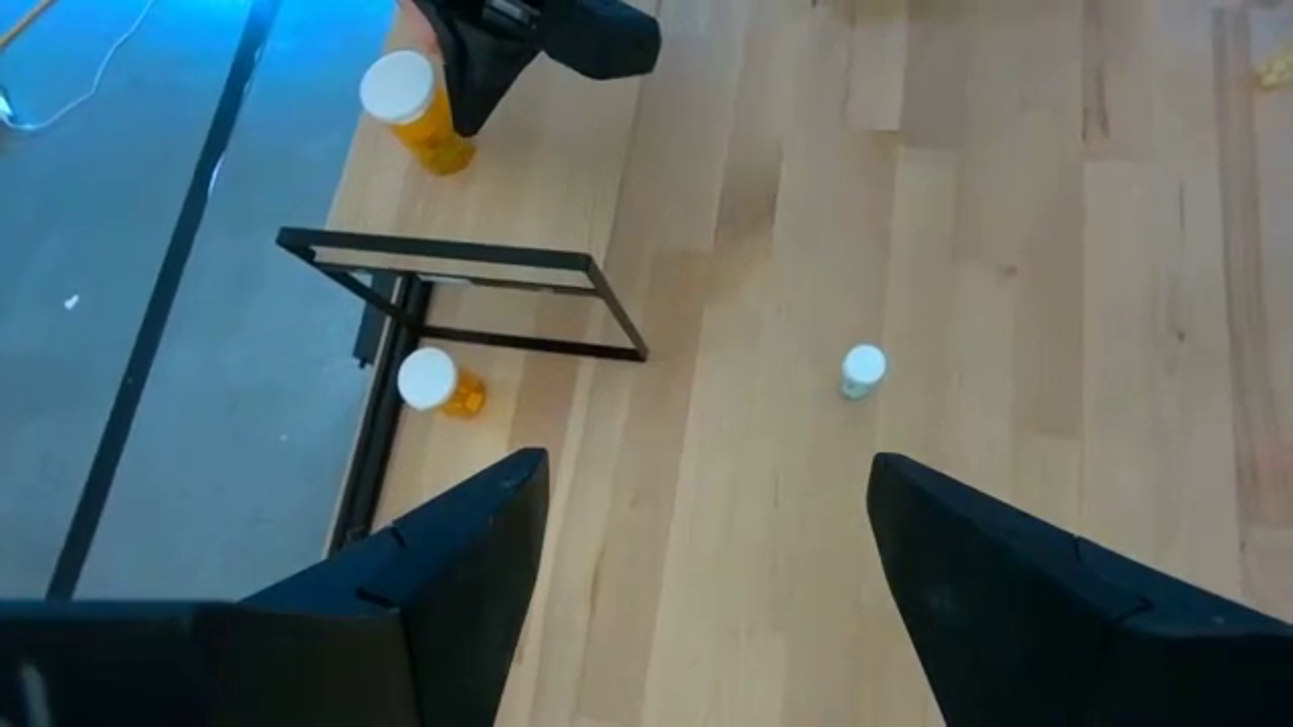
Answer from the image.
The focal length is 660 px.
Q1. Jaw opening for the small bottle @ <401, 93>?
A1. About 1.6 inches, judging by the image.

